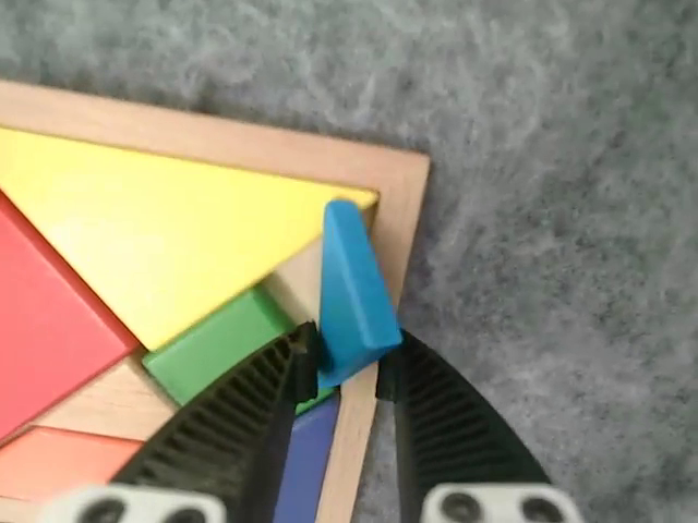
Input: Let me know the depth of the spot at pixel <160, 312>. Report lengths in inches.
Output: 4.8
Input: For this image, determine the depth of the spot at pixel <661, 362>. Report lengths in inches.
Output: 5.3
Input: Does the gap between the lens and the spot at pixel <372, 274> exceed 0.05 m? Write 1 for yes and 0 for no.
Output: 1
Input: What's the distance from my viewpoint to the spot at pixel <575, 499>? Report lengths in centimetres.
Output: 14.9
